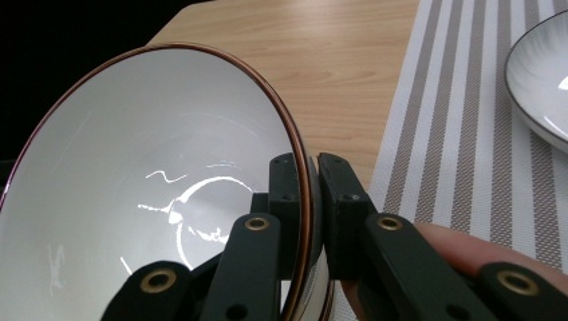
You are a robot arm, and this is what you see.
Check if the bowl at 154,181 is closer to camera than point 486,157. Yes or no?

Yes.

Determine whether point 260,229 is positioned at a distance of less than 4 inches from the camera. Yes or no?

Yes.

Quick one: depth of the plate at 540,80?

9.2 inches.

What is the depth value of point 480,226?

7.6 inches.

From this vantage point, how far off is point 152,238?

7.2 inches.

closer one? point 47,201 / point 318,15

Point 47,201.

